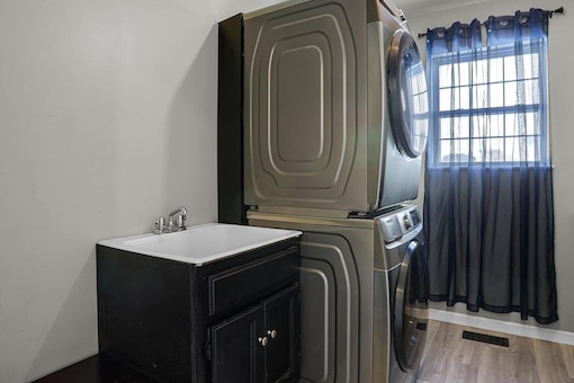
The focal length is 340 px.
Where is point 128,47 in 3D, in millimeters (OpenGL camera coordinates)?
(-734, 670, -1596)

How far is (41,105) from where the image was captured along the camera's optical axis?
1310mm

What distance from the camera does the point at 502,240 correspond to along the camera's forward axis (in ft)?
8.95

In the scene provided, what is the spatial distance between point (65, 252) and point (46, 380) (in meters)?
0.45

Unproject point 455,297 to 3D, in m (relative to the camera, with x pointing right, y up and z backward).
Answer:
(1.46, -0.92, -2.96)

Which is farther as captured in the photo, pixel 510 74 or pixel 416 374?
pixel 510 74

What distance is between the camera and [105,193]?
1536mm

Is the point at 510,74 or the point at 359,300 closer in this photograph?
the point at 359,300

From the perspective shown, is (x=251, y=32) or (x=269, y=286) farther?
(x=251, y=32)

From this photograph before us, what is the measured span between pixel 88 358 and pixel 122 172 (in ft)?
2.56

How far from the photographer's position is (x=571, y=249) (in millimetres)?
2599

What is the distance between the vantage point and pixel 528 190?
264 centimetres

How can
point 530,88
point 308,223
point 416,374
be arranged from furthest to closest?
point 530,88 → point 416,374 → point 308,223

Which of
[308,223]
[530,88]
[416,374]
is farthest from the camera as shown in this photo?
[530,88]

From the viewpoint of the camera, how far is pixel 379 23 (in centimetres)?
154

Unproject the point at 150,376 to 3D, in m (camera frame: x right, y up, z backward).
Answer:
(-0.49, -0.67, -1.30)

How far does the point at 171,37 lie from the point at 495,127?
252 centimetres

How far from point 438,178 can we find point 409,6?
1585mm

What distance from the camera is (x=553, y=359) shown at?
94.6 inches

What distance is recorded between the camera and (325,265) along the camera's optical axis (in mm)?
1739

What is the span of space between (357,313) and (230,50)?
1647 mm

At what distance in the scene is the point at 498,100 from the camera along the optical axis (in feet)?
8.88

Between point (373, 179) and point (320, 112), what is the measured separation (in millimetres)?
448
